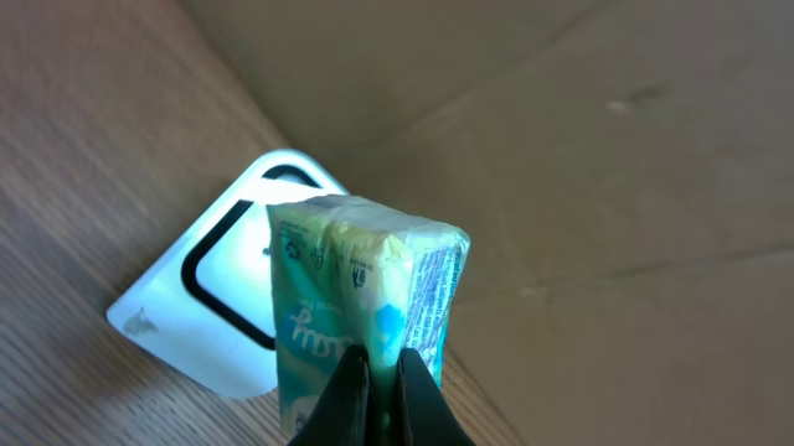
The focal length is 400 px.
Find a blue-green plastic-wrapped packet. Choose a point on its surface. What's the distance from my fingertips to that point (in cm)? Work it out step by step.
Where the fingertips would meet: at (392, 368), depth ≈ 9.5 cm
Blue-green plastic-wrapped packet: at (367, 260), depth ≈ 8.8 cm
Forward = object depth - fingertip depth = 8.8 - 9.5 = -0.7 cm
Right of the fingertips ≈ -0.5 cm
Down from the fingertips ≈ -2.6 cm
Distance = √(forward² + right² + down²) = √((-0.7)² + (-0.5)² + (-2.6)²) = 2.7 cm
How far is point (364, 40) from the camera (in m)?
0.249
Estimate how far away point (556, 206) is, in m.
0.241
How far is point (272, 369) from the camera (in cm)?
20.9
